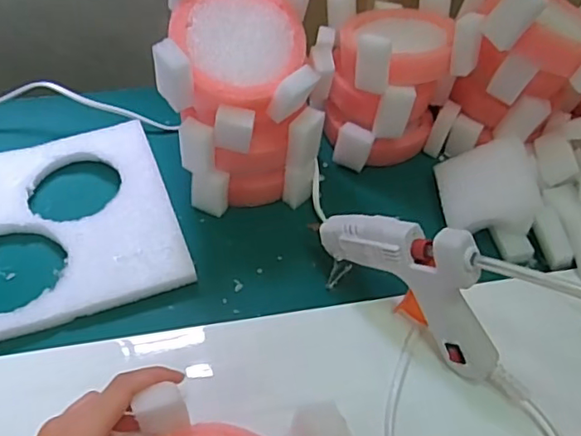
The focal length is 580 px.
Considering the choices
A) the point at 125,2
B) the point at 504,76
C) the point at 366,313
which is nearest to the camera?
the point at 366,313

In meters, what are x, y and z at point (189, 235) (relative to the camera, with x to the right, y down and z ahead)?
(-0.081, 0.014, 0.460)

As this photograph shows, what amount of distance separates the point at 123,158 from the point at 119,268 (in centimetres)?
11.5

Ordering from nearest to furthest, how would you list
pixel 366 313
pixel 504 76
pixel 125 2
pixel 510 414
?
pixel 510 414 < pixel 366 313 < pixel 504 76 < pixel 125 2

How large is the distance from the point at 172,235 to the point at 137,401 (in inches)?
6.20

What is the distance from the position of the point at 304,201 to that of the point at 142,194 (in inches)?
5.36

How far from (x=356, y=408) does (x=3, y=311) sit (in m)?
0.252

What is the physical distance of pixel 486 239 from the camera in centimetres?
49.3

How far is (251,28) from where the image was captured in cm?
41.9

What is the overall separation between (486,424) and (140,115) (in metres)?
0.384

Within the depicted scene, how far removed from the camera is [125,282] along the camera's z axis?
1.380 ft

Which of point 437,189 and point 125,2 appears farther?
point 125,2

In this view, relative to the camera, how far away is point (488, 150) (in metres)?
0.488

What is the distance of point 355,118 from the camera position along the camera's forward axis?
505mm

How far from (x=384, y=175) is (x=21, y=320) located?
32.0 cm

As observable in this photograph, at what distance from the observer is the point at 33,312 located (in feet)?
1.321

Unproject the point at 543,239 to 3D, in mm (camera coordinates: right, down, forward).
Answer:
(202, 17, 471)

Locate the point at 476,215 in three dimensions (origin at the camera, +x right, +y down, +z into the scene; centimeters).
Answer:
(15.1, -0.2, 47.5)

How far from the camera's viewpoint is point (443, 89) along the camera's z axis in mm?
524

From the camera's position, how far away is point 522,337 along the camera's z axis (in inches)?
16.51

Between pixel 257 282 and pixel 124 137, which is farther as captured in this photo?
pixel 124 137

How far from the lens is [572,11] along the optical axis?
488mm

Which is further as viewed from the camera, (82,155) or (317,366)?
(82,155)
